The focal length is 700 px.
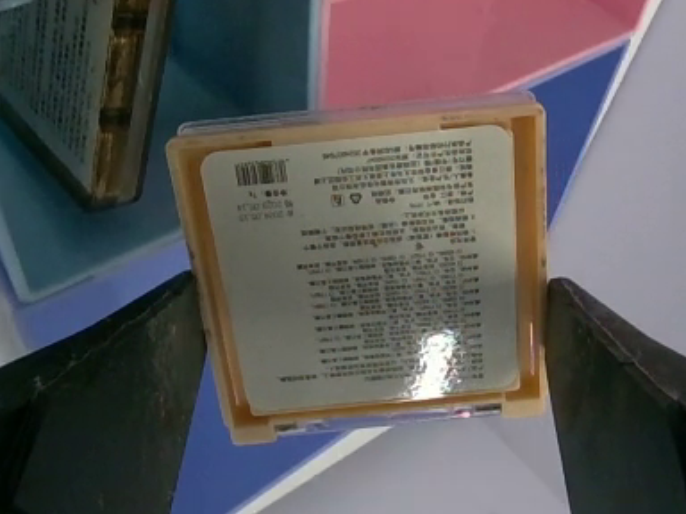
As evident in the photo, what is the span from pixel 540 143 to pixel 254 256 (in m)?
0.058

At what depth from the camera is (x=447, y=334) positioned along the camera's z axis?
5.58 inches

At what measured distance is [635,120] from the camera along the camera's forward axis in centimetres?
45.3

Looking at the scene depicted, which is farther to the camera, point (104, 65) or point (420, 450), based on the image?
point (420, 450)

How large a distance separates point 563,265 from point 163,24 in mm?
462

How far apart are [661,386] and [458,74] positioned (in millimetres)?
154

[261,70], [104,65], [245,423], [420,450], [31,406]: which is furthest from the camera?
[420,450]

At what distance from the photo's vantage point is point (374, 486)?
60.7cm

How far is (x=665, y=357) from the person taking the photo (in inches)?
3.72

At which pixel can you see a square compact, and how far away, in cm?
(358, 266), 13.7 cm

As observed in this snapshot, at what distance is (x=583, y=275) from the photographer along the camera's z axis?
1.743ft

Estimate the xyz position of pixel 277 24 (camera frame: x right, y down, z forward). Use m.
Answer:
(-0.015, -0.054, 0.161)

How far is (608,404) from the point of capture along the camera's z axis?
9.9 centimetres

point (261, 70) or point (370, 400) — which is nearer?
point (370, 400)

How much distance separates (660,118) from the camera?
0.439 m

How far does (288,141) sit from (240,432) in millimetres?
65

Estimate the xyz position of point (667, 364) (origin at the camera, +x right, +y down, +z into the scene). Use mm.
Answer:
(44, 15, 92)

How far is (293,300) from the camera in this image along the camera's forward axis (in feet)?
0.462
